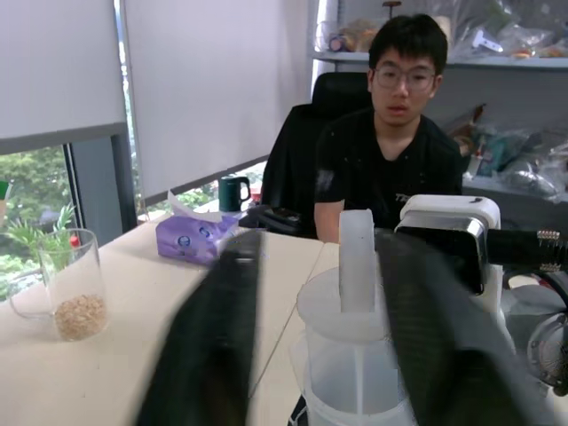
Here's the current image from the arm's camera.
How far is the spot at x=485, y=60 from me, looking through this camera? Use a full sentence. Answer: Looking through the camera, the spot at x=485, y=60 is about 1292 mm away.
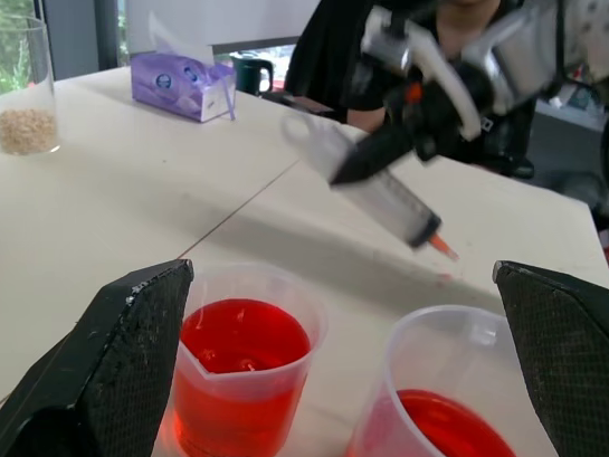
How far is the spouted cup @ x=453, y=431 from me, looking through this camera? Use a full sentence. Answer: Looking through the camera, the spouted cup @ x=453, y=431 is about 220 mm away.
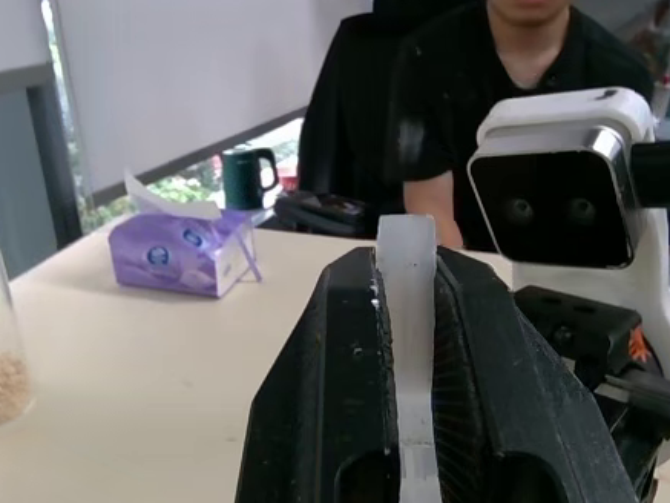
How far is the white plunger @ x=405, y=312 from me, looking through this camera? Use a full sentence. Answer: Looking through the camera, the white plunger @ x=405, y=312 is about 93 mm away.
